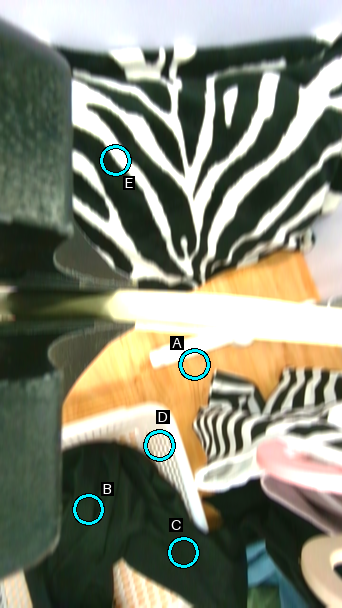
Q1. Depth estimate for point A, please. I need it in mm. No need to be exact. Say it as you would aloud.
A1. Five hundred seventy-two millimetres

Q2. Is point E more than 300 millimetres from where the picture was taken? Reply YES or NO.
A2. YES

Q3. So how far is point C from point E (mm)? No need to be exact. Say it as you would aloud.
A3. Five hundred fifteen millimetres

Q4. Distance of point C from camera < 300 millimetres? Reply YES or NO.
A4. NO

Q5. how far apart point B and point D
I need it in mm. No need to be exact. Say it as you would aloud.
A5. One hundred twenty-six millimetres

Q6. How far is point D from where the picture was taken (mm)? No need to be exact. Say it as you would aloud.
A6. Four hundred sixty-seven millimetres

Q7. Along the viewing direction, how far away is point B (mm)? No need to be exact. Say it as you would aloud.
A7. Four hundred eleven millimetres

